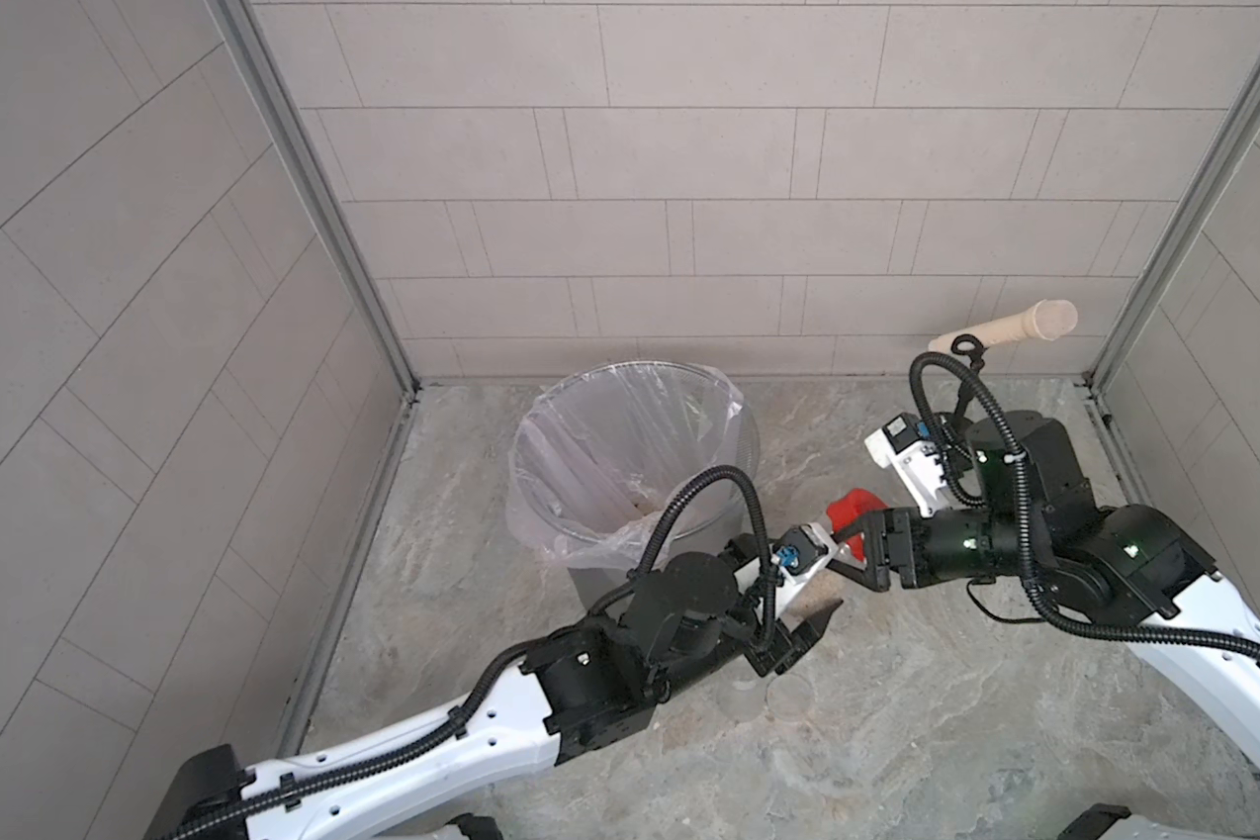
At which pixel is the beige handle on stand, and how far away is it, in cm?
(1046, 320), 87.0 cm
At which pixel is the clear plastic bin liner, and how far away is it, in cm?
(596, 454), 88.9 cm
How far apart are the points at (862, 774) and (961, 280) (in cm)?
72.1
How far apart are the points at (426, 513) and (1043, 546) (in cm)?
85.1
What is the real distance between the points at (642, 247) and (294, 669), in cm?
73.9
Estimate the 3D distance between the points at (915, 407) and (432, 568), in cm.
70.8
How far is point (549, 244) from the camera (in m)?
1.07
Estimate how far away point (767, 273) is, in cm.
112.0
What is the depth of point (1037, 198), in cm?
101.8
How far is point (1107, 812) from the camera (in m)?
0.68
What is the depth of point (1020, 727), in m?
0.87
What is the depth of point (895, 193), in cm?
101.3
